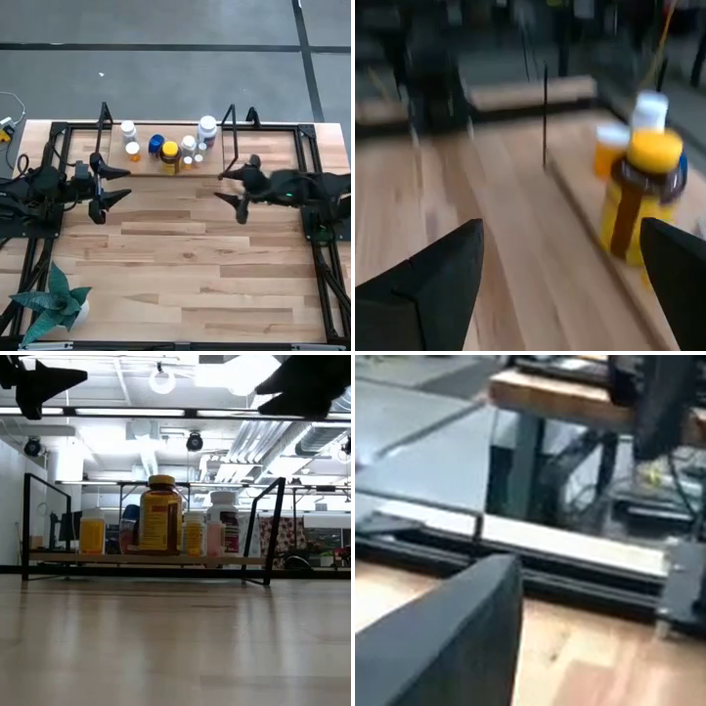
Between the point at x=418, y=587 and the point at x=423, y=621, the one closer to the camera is the point at x=423, y=621.
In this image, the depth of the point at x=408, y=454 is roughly 383.5cm.
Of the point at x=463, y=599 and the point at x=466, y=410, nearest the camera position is the point at x=463, y=599.
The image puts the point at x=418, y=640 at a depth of 8.1cm.
